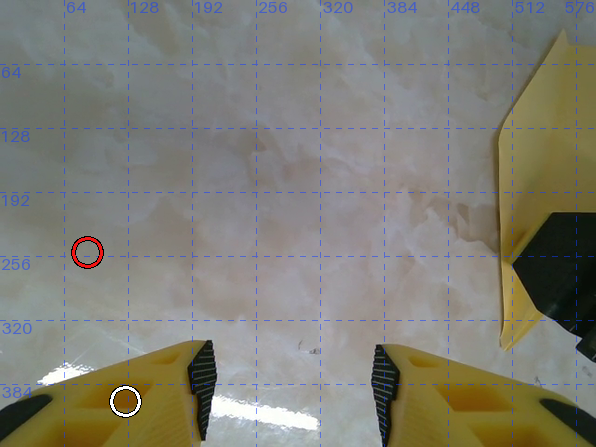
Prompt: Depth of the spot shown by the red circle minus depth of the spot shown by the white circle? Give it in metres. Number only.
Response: 0.077

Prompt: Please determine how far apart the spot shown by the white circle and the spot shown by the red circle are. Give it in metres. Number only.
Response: 0.095

